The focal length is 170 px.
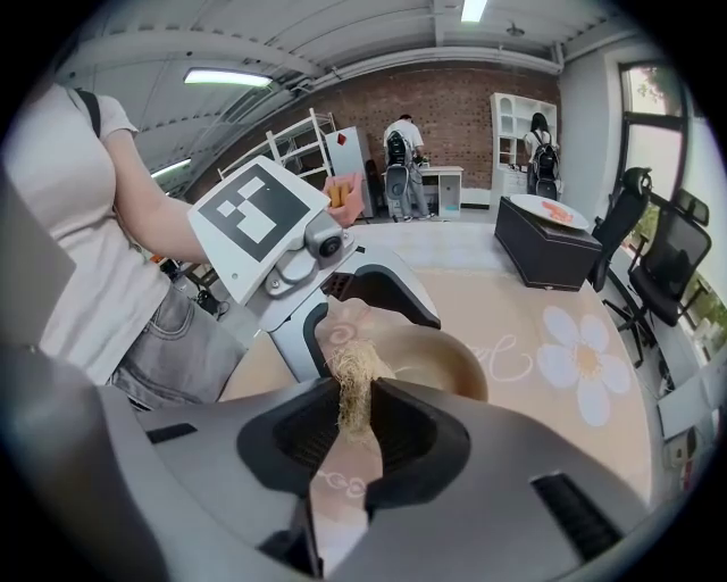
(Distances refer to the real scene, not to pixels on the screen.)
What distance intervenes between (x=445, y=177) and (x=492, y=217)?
3.261ft

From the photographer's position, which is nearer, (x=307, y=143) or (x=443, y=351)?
(x=443, y=351)

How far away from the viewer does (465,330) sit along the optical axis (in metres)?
0.196

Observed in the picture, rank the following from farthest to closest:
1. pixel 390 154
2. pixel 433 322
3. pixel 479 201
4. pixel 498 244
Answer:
1. pixel 479 201
2. pixel 390 154
3. pixel 498 244
4. pixel 433 322

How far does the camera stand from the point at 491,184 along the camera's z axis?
2.208 meters

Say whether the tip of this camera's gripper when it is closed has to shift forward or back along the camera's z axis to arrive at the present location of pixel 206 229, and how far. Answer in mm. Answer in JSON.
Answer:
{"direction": "back", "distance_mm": 28}

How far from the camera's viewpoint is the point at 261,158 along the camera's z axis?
0.311 feet

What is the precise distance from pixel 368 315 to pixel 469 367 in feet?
0.512

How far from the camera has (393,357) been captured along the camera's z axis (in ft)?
0.548

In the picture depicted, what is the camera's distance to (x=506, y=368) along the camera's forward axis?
147 mm

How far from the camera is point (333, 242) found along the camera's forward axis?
4.60 inches

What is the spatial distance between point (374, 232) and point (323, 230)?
15.75 inches

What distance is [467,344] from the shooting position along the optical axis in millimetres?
182

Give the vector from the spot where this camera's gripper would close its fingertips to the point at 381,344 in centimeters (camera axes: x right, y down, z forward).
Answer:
(2.8, -0.4, 5.6)

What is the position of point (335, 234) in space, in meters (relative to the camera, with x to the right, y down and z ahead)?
(-0.016, -0.041, 0.113)

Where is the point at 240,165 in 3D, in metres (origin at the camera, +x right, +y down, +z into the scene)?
(-2.803, -3.047, 2.962)

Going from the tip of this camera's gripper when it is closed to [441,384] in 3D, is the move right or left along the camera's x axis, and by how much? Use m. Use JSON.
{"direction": "right", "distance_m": 0.087}

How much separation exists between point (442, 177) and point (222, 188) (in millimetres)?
3017

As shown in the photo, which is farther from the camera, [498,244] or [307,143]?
[307,143]

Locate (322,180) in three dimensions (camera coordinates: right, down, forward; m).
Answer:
(-0.763, -2.337, 3.065)

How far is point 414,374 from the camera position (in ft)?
0.532

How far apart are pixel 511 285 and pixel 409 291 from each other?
0.712 feet

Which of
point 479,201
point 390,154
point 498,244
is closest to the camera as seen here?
point 498,244

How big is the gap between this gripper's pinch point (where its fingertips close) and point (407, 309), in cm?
8.6

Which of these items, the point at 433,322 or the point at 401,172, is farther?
the point at 401,172

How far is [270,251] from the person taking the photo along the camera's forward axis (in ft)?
0.313

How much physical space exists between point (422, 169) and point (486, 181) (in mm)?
1224
